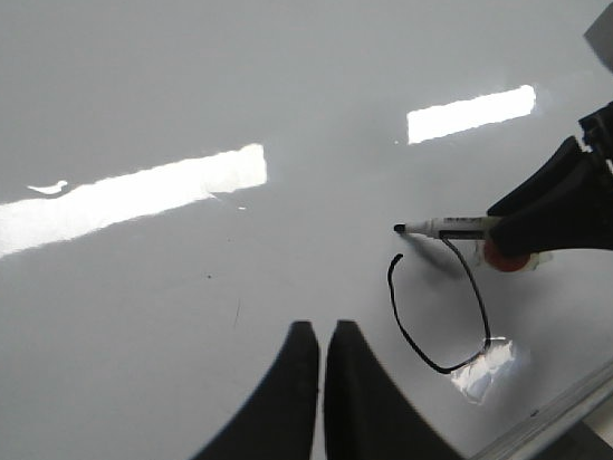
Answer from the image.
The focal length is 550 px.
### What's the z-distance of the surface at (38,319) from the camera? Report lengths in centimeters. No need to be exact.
25 cm

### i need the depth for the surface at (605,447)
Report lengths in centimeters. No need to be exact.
56 cm

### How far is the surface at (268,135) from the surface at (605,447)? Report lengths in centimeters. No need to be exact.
48 cm

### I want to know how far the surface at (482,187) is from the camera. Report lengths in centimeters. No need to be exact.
42 cm

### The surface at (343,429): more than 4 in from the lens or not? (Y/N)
N

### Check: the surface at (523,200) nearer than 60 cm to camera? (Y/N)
Y

